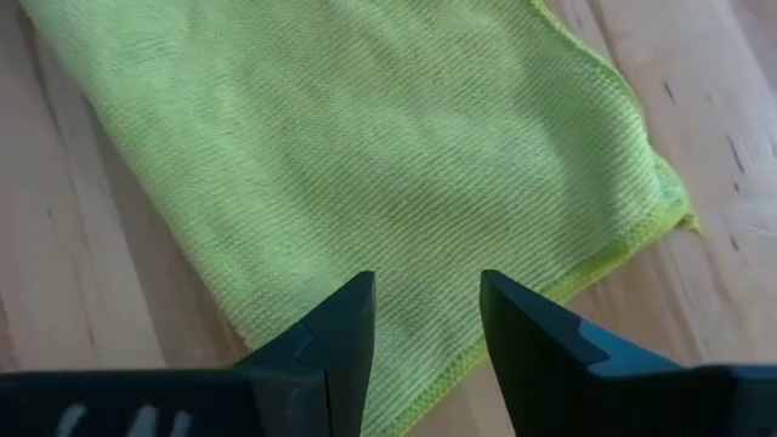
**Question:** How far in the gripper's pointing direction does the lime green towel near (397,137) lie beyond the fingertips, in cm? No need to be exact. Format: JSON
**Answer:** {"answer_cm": 4}

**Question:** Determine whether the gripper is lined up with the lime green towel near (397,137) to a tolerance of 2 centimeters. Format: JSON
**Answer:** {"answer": false}

